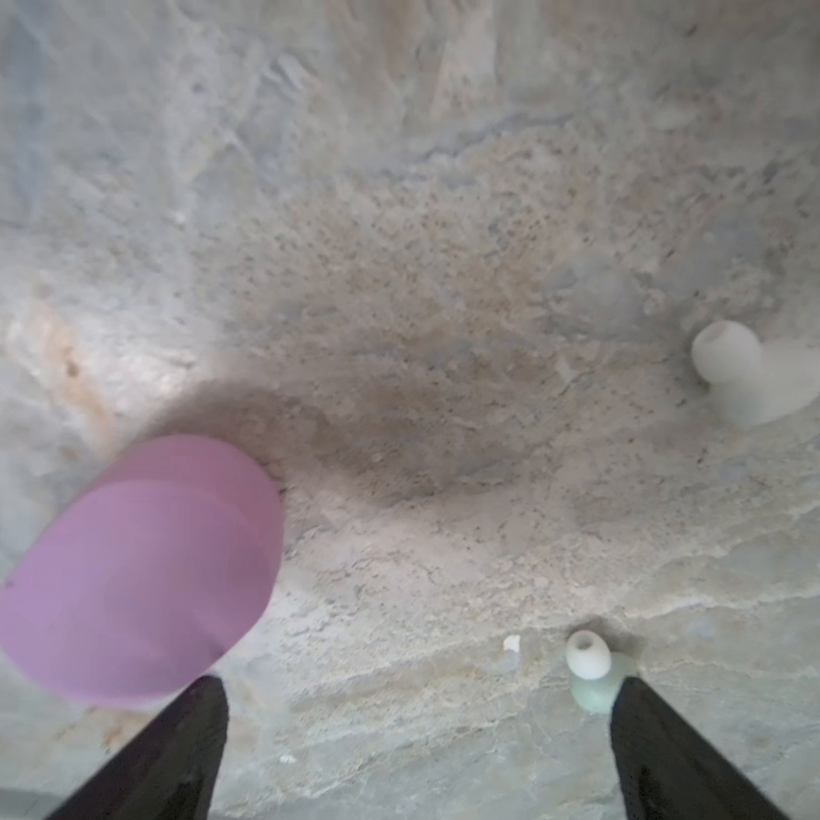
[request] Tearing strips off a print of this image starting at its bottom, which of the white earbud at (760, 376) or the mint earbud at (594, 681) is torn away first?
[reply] The mint earbud.
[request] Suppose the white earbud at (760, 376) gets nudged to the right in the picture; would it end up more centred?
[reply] No.
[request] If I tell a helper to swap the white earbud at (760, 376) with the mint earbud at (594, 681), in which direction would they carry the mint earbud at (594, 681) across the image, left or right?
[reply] Right.
